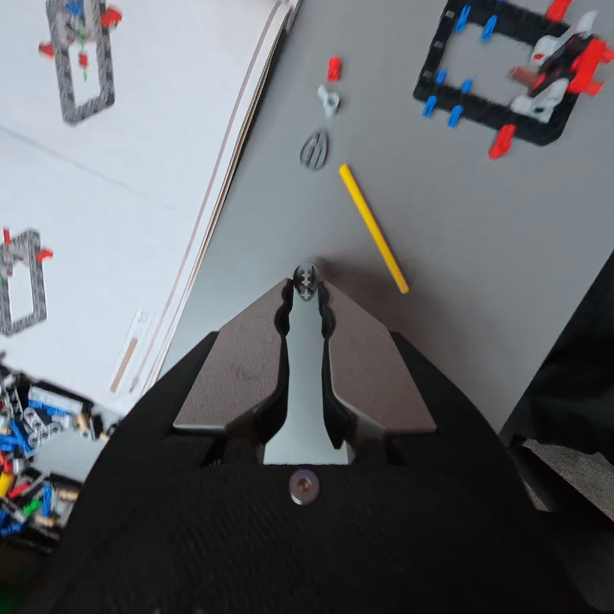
### depth from camera for the spot at [318, 589]
[centimeters] Round it.
around 4 cm

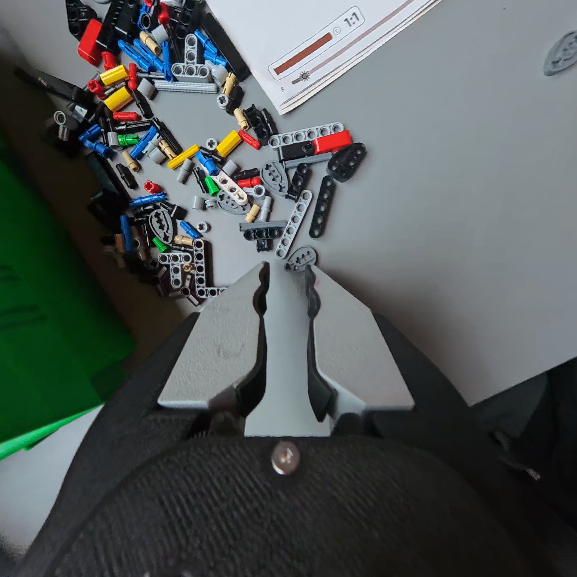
### depth from camera for the spot at [397, 305]
[centimeters] Round it.
around 17 cm

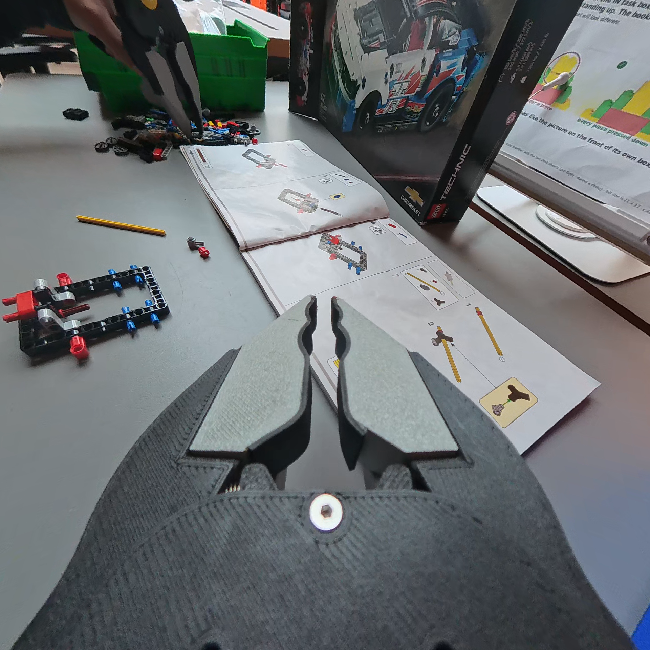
### depth from camera for the spot at [420, 325]
[centimeters] Round it.
around 24 cm

